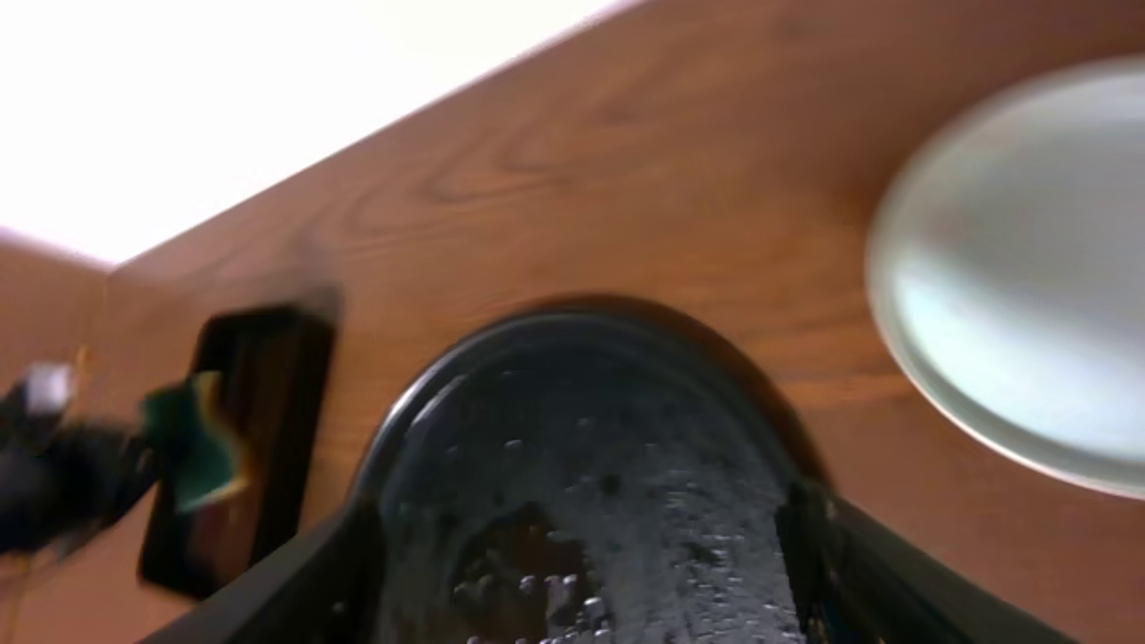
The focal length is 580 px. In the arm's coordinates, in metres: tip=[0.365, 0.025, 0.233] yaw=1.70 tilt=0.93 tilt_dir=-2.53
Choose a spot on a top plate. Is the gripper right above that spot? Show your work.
Top plate: pixel (1008, 249)
Going straight down, the gripper lands at: (827, 535)
Offset right in the picture ~ 0.100 m
Offset up in the picture ~ 0.127 m
Picture right, in the arm's axes = (cos(yaw), sin(yaw)) = (cos(1.70), sin(1.70)) = (-0.129, 0.992)
Picture up, in the arm's axes = (-sin(yaw), cos(yaw)) = (-0.992, -0.129)
Move = offset right * picture right + offset up * picture up = 0.100 * (-0.129, 0.992) + 0.127 * (-0.992, -0.129) = (-0.139, 0.083) m
Target = tip + move = (0.365, 0.025) + (-0.139, 0.083) = (0.226, 0.108) m
Length of the move = sqrt((-0.139)**2 + 0.083**2) = 0.162 m
Lined up (within 0.02 m)? 0.162 >= 0.02, so no
